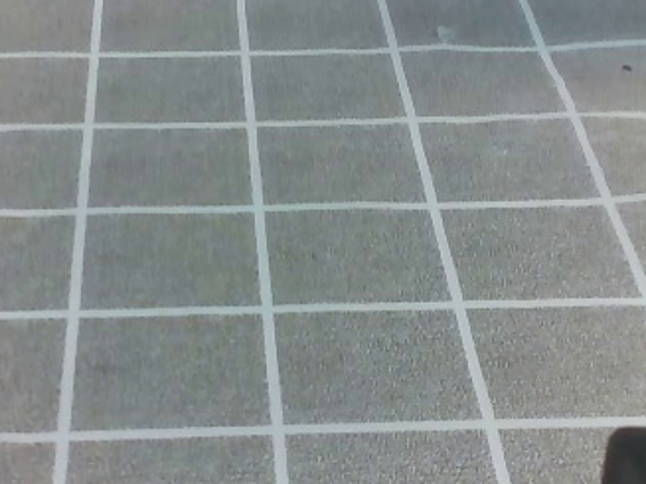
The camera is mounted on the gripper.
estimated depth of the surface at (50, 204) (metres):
0.33
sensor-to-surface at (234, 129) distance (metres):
0.37
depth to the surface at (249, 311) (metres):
0.31
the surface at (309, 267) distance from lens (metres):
0.32
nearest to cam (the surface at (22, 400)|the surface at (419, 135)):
surface at (22, 400)
